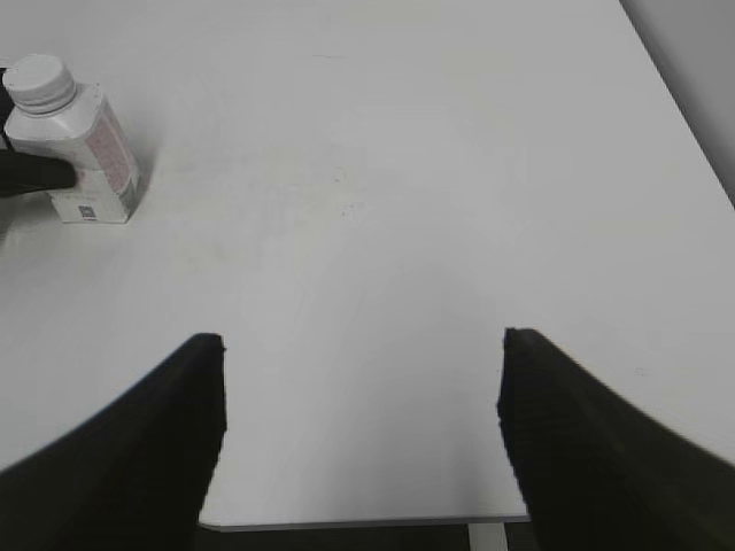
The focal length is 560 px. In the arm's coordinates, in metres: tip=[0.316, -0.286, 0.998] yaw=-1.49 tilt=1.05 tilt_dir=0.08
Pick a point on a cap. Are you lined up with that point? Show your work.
Cap: pixel (39, 83)
Going straight down, the gripper lands: below the picture
Offset right in the picture ≈ -0.201 m
Offset up in the picture ≈ 0.254 m
Picture right, in the arm's axes = (cos(yaw), sin(yaw)) = (cos(-1.49), sin(-1.49)) = (0.081, -0.997)
Picture up, in the arm's axes = (-sin(yaw), cos(yaw)) = (0.997, 0.081)
Move = offset right × picture right + offset up × picture up = -0.201 × (0.081, -0.997) + 0.254 × (0.997, 0.081) = (0.237, 0.221) m
Goal = tip + move = (0.316, -0.286) + (0.237, 0.221) = (0.553, -0.065) m
Length of the move = √(0.237² + 0.221²) = 0.324 m
Lined up (within 0.02 m)? 0.324 ≥ 0.02, so no
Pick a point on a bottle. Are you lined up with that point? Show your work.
Bottle: pixel (62, 117)
Going straight down, the gripper lands: below the picture
Offset right in the picture ≈ -0.195 m
Offset up in the picture ≈ 0.248 m
Picture right, in the arm's axes = (cos(yaw), sin(yaw)) = (cos(-1.49), sin(-1.49)) = (0.081, -0.997)
Picture up, in the arm's axes = (-sin(yaw), cos(yaw)) = (0.997, 0.081)
Move = offset right × picture right + offset up × picture up = -0.195 × (0.081, -0.997) + 0.248 × (0.997, 0.081) = (0.231, 0.215) m
Goal = tip + move = (0.316, -0.286) + (0.231, 0.215) = (0.547, -0.071) m
Length of the move = √(0.231² + 0.215²) = 0.316 m
Lined up (within 0.02 m)? 0.316 ≥ 0.02, so no
